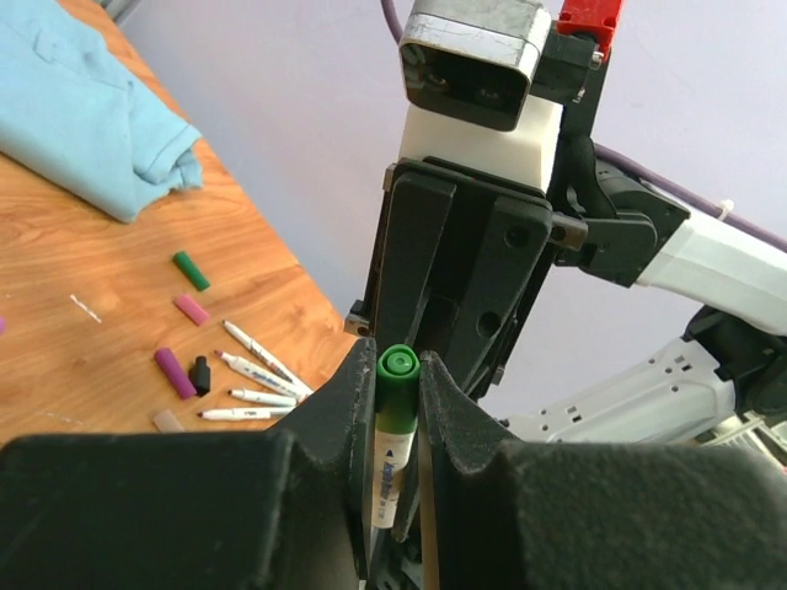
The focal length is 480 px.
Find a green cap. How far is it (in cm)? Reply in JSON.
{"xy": [397, 365], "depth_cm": 12.8}
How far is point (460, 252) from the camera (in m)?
0.179
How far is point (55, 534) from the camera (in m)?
0.030
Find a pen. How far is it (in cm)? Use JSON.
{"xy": [236, 332], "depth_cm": 45.7}
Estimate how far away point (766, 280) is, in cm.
33.1
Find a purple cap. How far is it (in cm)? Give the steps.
Position in the image: (165, 357)
Endpoints: (159, 349), (189, 397)
Apparent size = sqrt((189 - 159)**2 + (397 - 349)**2) = 57 px
Real size ~ 4.3 cm
Distance from the camera = focal length * real size / apparent size = 480 * 4.3 / 57 = 36.2 cm
